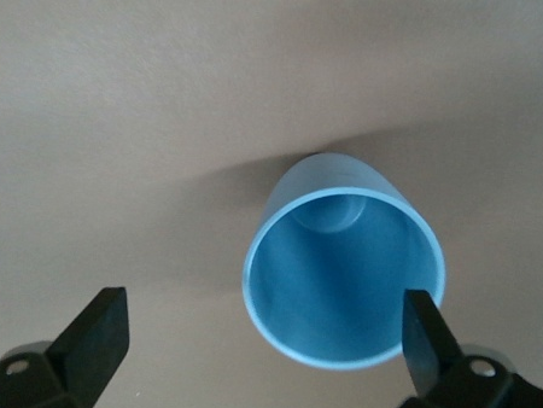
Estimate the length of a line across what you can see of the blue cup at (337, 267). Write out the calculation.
Real span ≈ 7.2 cm
Opposite edges: (273, 344), (399, 195)
Span in the image = sqrt((399 - 273)^2 + (344 - 195)^2) = 195 px
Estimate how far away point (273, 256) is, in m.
0.23
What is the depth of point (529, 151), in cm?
26.9
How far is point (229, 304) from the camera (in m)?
0.29
